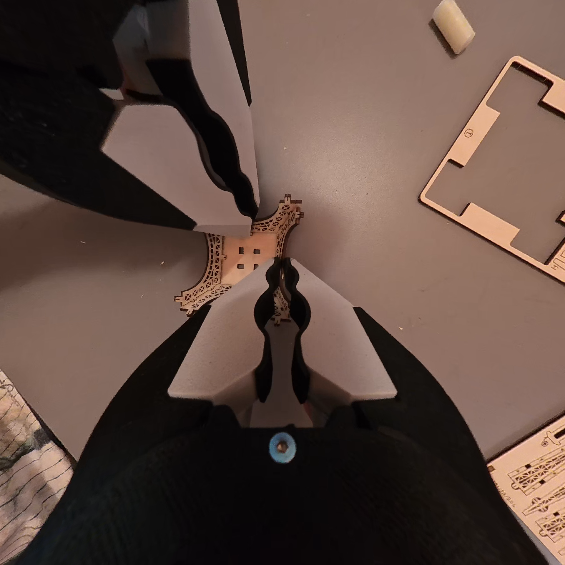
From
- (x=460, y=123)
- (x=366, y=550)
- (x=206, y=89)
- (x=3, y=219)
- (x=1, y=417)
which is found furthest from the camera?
(x=1, y=417)

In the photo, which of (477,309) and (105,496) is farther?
(477,309)

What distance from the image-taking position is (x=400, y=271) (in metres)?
0.156

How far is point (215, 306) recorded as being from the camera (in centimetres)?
9.4

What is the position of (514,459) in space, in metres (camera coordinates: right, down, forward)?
(0.155, 0.118, 0.159)

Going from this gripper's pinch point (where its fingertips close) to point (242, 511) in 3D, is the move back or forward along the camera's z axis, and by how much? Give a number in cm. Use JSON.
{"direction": "back", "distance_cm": 11.1}

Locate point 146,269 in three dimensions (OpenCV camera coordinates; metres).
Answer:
(-0.100, -0.010, 0.174)

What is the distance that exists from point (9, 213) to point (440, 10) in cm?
31.4

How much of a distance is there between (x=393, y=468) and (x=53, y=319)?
0.246 m

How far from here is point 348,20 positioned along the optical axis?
14.2cm

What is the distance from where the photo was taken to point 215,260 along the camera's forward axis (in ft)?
0.526

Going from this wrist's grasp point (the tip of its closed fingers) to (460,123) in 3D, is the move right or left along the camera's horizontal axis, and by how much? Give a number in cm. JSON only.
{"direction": "right", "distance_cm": 10.7}

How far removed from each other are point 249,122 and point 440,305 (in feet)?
0.509

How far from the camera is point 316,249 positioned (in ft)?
0.526

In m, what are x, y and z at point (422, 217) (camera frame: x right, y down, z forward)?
(0.089, -0.042, 0.151)

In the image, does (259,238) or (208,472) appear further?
(259,238)

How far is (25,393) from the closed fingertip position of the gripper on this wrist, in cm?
24.3

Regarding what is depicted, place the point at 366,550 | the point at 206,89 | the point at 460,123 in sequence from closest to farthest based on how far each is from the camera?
the point at 366,550, the point at 206,89, the point at 460,123

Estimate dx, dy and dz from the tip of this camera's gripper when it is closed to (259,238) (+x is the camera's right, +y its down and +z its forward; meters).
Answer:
(-0.016, -0.015, 0.007)

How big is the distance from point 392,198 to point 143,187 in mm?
140

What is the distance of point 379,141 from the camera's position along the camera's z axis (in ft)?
0.487

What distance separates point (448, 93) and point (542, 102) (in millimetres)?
51

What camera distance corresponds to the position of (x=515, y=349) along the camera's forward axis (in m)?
0.153

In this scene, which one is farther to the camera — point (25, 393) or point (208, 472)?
point (25, 393)

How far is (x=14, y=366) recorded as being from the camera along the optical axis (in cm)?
19.6

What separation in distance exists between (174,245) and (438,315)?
187 mm

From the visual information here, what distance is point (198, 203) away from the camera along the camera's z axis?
0.299 ft
